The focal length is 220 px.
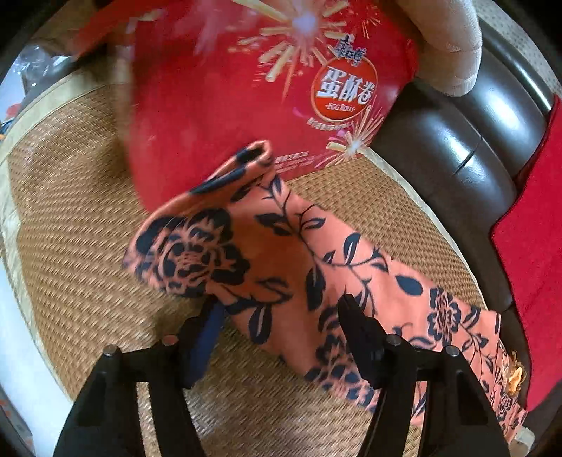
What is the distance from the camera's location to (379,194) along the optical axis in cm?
23.9

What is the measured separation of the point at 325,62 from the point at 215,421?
222 millimetres

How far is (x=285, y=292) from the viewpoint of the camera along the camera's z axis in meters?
0.131

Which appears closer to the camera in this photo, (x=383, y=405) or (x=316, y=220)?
(x=383, y=405)

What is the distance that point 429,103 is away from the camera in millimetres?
228

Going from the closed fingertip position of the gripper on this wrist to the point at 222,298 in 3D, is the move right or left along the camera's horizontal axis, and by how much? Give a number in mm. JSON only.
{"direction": "left", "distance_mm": 33}

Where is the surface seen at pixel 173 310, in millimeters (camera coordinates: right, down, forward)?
(-63, 41, 112)

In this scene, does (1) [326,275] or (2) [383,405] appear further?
(1) [326,275]

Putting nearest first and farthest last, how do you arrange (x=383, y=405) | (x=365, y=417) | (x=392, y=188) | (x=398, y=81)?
(x=383, y=405)
(x=365, y=417)
(x=398, y=81)
(x=392, y=188)

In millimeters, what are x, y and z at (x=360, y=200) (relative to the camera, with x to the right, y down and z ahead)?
(86, -43, 217)

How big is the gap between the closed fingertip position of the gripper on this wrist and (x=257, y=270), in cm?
2.2

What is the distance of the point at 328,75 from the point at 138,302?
7.47 inches

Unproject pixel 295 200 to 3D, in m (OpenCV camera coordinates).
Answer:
(0.012, -0.031, 0.165)

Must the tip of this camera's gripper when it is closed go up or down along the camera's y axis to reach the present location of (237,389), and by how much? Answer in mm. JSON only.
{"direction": "down", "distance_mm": 48}

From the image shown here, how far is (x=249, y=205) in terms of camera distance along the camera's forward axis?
0.490 feet

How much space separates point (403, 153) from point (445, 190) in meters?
0.096

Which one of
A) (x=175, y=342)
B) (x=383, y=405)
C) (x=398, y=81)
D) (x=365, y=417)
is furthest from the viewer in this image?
(x=398, y=81)

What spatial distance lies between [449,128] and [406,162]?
102mm

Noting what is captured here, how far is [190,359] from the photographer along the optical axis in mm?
65

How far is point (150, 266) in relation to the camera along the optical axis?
113 mm

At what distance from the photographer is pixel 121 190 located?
0.133 metres

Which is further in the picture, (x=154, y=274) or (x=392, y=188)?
(x=392, y=188)

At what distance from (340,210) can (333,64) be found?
130 mm

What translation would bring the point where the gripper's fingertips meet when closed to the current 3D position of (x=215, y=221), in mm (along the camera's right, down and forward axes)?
(-42, -47, 5)

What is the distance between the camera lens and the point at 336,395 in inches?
4.24

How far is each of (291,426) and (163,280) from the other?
0.383 feet

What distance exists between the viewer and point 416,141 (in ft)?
0.884
